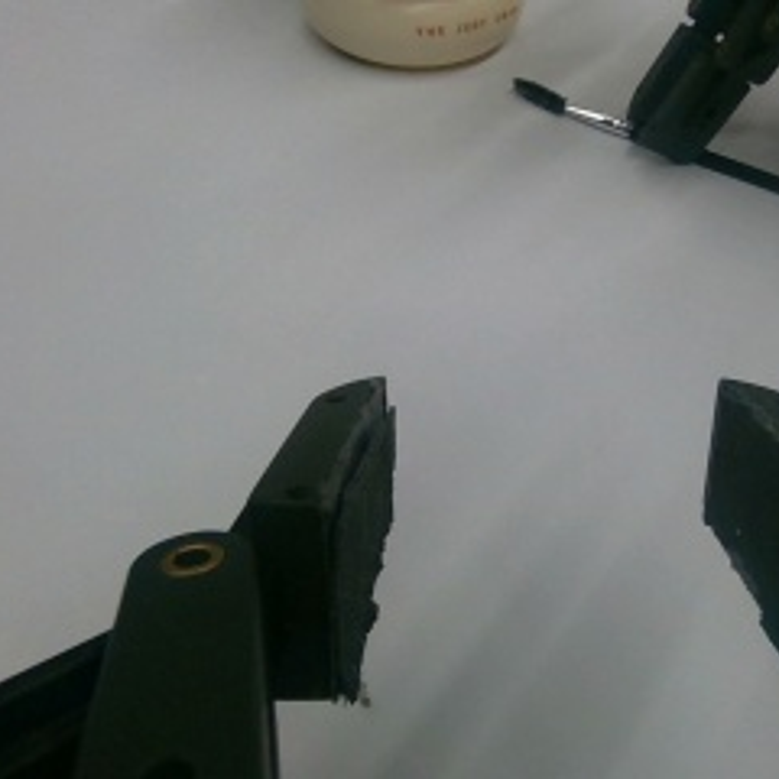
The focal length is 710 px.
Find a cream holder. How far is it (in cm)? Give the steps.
Location: (400, 34)
Edges: (319, 34), (507, 34)
Size in the image = 507 - 319 = 188 px
Physical size ≈ 8.2 cm
Depth = focal length × physical size / size in the image = 710 × 8.2 / 188 = 31.0 cm
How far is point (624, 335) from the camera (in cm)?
22.7
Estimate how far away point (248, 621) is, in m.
0.06
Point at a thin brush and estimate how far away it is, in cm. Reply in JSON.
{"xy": [530, 89], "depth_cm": 30.3}
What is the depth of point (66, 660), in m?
0.06
